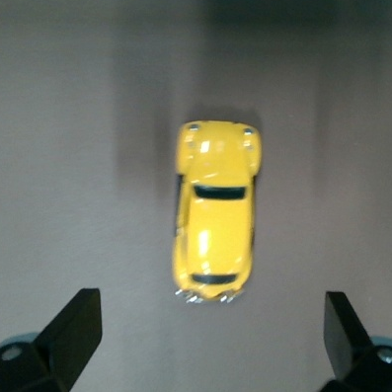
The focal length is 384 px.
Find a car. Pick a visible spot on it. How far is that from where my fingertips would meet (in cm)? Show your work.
Where the fingertips would meet: pixel (216, 299), depth ~ 16.4 cm
Car: pixel (215, 222), depth ~ 20.0 cm
Ahead = object depth - fingertip depth = 20.0 - 16.4 = 3.6 cm
Right of the fingertips ~ -0.3 cm
Down from the fingertips ~ -2.7 cm
Total distance = sqrt(ahead**2 + right**2 + down**2) = sqrt(3.6**2 + (-0.3)**2 + (-2.7)**2) = 4.5 cm
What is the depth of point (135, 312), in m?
0.237
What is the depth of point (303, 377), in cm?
25.9
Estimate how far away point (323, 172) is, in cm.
24.1
